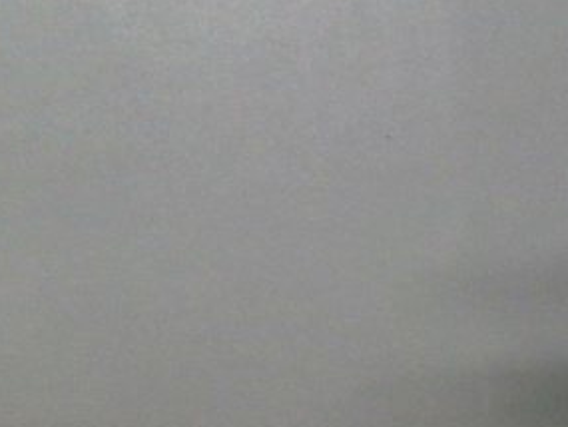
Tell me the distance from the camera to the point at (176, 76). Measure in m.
Roughly 0.54 metres.
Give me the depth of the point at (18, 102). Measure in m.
It's 0.56 metres away.
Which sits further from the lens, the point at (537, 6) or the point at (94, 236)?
the point at (94, 236)
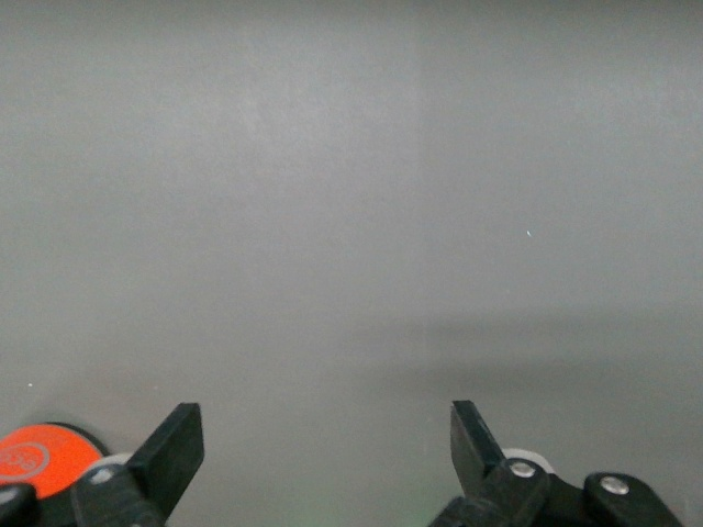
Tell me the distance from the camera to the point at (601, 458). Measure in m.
Roughly 0.58 metres.
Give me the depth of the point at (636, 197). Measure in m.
It's 0.53 metres away.
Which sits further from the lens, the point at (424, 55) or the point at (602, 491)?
the point at (424, 55)
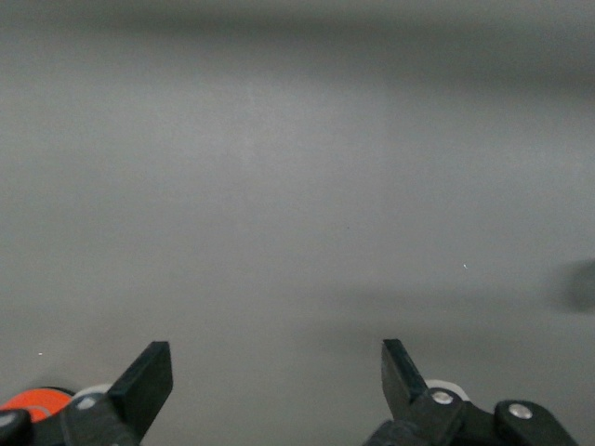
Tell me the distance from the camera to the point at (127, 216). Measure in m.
Roughly 0.59 metres.
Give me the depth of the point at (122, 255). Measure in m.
It's 0.60 metres away.
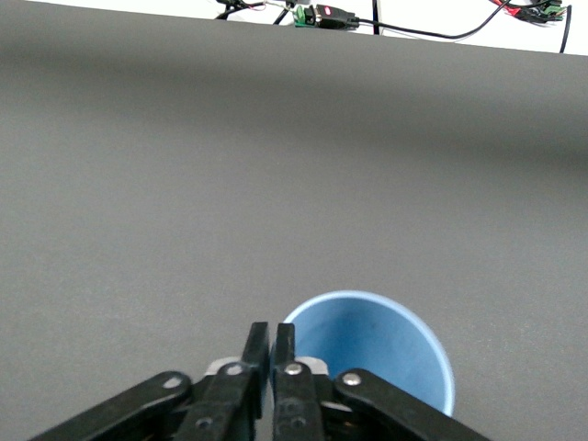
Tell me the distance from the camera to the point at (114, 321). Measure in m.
Roughly 0.27 metres.
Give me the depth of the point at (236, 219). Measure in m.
It's 0.32 metres away.
